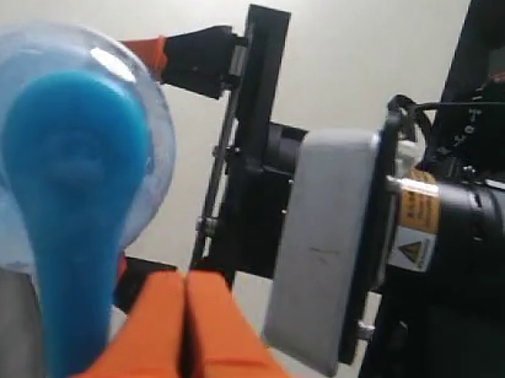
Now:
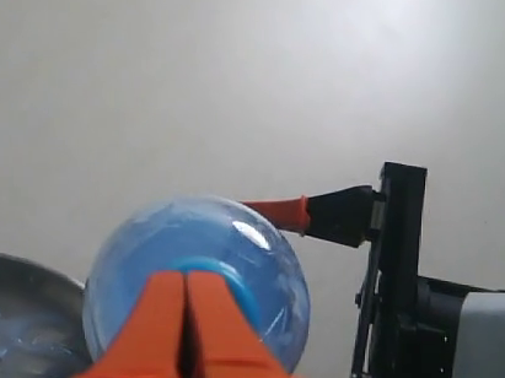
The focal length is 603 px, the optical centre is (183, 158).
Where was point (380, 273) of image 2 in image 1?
[236, 122]
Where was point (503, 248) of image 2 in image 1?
[352, 110]
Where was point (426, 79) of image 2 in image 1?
out of view
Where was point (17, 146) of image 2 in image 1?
out of view
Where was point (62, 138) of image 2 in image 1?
out of view
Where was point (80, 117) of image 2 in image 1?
out of view
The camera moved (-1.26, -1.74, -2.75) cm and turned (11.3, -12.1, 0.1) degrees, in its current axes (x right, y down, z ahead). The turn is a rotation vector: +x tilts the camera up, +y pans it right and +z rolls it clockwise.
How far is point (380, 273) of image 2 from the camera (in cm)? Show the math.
In image 1: (236, 122)
Lens distortion: small
Without the rotation = (236, 122) rotated by (-11.3, 12.1, -0.1) degrees = (370, 243)
Shift in y = 243 - 273 = -30 px
Pixels from centre = 243 - 158 = 85 px
Depth = (focal length × move down - pixels from centre × move ahead) / shift = (603 × (-1.74) - 85 × (-2.75)) / (-30) = (-1049.22 - (-233.75)) / (-30) = -815.47 / (-30) = 27.2 cm
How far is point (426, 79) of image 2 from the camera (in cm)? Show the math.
In image 1: out of view, so can't triangulate
Depth ≈ 57.9 cm
